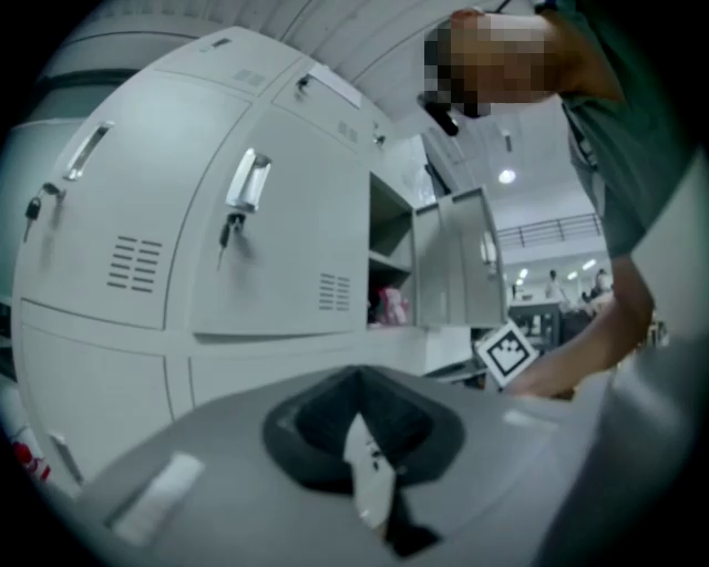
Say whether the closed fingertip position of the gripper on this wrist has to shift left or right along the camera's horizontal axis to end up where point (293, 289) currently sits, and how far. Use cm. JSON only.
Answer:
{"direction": "left", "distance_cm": 9.9}

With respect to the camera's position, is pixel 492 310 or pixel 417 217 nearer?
pixel 492 310

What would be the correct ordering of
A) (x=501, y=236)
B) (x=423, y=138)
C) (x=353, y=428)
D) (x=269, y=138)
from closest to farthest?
(x=269, y=138) < (x=353, y=428) < (x=423, y=138) < (x=501, y=236)

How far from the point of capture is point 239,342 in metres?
0.182

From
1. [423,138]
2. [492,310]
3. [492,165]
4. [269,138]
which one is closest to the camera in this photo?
[269,138]

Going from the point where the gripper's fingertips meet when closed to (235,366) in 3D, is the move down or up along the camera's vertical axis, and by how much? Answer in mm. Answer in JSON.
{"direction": "down", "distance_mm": 51}

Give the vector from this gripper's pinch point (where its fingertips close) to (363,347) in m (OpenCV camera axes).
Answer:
(0.010, 0.074, 0.216)

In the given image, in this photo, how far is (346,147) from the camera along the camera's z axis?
0.351 m

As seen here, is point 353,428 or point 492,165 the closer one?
point 353,428

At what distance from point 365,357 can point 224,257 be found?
30.0 cm

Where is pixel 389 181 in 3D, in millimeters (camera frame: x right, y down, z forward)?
(107, -323, 465)

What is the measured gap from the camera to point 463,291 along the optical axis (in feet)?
1.375

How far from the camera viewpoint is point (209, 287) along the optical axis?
162mm

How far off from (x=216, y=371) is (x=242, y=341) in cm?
5.1

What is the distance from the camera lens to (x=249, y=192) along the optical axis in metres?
0.198

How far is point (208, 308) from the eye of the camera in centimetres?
16.0

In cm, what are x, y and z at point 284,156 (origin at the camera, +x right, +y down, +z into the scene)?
(-12.5, -22.6, 23.9)

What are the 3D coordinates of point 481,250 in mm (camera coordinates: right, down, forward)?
(351, -94, 395)

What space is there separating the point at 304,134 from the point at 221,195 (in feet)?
0.747

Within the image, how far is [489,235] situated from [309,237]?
464 millimetres

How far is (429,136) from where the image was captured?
2.828 m

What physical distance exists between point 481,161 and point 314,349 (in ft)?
20.656

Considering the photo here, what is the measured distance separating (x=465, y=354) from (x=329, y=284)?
2.789 feet

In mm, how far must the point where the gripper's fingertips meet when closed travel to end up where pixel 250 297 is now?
170

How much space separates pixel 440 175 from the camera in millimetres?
3881

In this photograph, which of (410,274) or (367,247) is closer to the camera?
(367,247)

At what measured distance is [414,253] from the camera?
0.570 m
